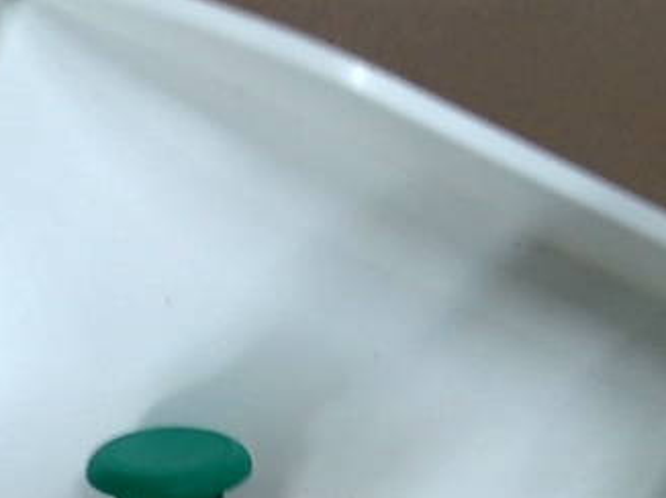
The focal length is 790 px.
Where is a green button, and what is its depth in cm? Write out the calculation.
Location: (168, 472)
Opposite edges: (91, 481), (249, 464)
Span in pixels = √((249 − 91)² + (481 − 464)²) = 159 px
True span ≈ 3.7 cm
Depth = focal length × true span ÷ span in pixels = 790 × 3.7 ÷ 159 = 18.4 cm
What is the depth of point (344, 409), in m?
0.20
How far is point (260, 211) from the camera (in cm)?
19.7
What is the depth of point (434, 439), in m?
0.21
